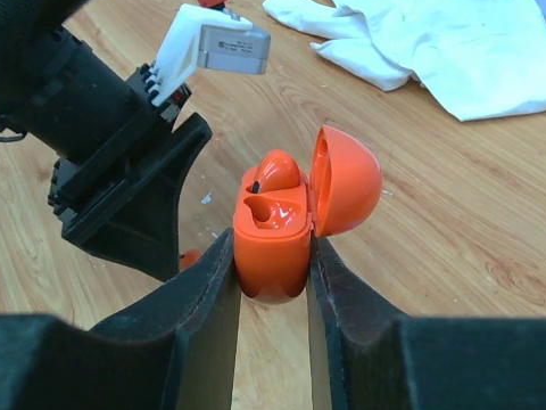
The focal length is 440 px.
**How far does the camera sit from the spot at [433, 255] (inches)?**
13.3

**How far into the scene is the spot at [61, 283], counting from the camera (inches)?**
14.2

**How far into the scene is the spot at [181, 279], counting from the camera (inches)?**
4.0

